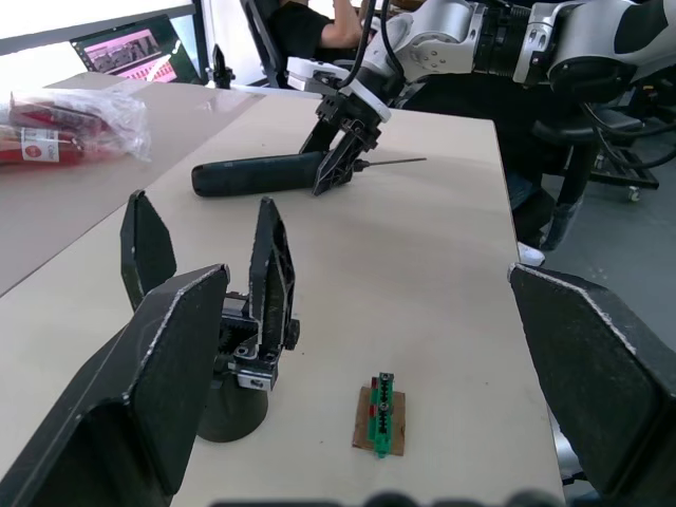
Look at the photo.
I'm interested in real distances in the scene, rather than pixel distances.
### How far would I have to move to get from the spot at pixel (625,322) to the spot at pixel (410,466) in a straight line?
~18.7 cm

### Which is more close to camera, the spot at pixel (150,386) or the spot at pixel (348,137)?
the spot at pixel (150,386)

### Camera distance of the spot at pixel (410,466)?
~22.2 cm

